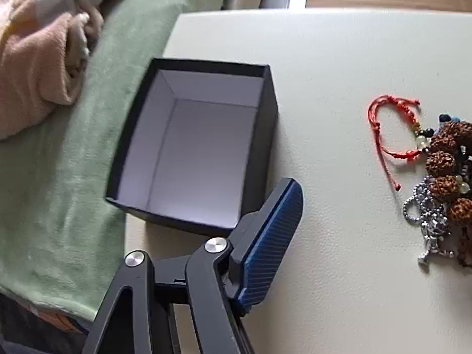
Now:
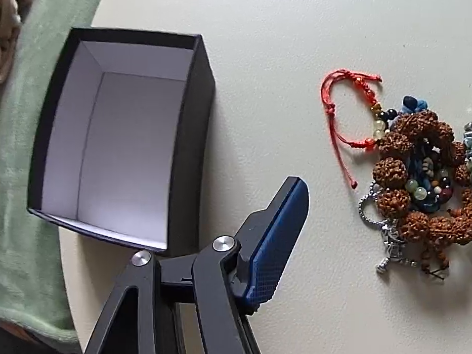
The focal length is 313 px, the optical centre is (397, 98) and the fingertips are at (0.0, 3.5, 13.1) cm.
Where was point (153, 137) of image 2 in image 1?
[224, 153]
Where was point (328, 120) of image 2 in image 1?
[374, 137]
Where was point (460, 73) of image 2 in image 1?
out of view
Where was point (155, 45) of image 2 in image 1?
[227, 74]
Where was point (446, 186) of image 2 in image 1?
out of view
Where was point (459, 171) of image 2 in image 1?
out of view
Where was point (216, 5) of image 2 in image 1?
[270, 46]
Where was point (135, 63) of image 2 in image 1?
[208, 91]
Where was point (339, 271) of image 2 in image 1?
[384, 264]
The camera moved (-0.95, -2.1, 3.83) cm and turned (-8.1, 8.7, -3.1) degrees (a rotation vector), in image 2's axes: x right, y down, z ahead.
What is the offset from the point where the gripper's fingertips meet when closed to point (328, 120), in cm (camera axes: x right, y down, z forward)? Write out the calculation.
Match in image 1: (374, 137)
Lens distortion: small
With the camera's turn undone = (374, 137) rotated by (8.1, -8.7, 3.1) degrees = (325, 90)
Shift in y = 90 − 120 = -30 px
Pixels from centre = 90 − 98 = -8 px
Depth = (focal length × move down − pixels from centre × move ahead) ÷ shift = (313 × (-2.1) − (-8) × 3.83) ÷ (-30) = (-657.3 − (-30.64)) ÷ (-30) = -626.66 ÷ (-30) = 20.9 cm
Right of the camera ≈ -4.8 cm
Down from the camera ≈ 1.5 cm
From the fingertips = (right, down, depth) − fingertips = (-4.8, 1.5, 20.9) − (0.0, 3.5, 13.1) = (-4.8, -2.0, 7.8) cm
Would the fingertips close on that exact spot? no
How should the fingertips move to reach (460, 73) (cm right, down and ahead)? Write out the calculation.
Match in image 1: out of view, so can't triangulate
Depth by eye ≈ 26.2 cm
Right of the camera = (x − centre x) × depth ÷ focal length = (460 − 397) × 26.2 ÷ 313 = 5.3 cm
Down from the camera = (y − centre y) × depth ÷ focal length = (73 − 98) × 26.2 ÷ 313 = -2.1 cm
From the fingertips = (right, down, depth) − fingertips = (5.3, -2.1, 26.2) − (0.0, 3.5, 13.1) = (5.3, -5.6, 13.1) cm
Would the fingertips close on that exact spot? no
